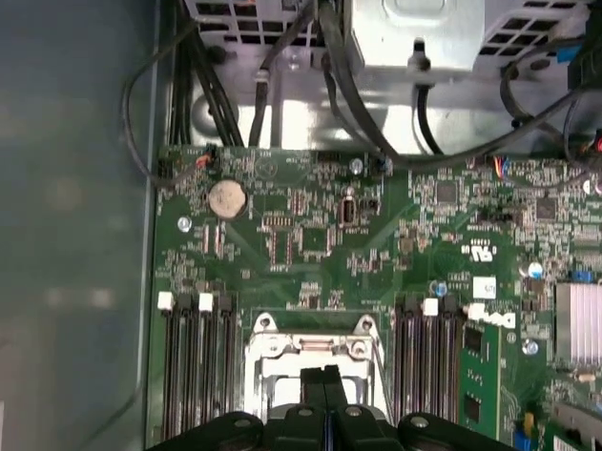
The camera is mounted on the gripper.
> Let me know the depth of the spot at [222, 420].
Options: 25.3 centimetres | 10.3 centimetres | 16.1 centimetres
10.3 centimetres
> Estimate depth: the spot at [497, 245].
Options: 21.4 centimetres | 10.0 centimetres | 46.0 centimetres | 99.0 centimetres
21.4 centimetres
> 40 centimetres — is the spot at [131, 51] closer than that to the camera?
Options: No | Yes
Yes
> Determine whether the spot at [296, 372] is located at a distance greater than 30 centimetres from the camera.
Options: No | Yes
No
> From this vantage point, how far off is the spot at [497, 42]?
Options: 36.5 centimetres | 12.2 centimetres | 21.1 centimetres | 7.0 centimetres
21.1 centimetres
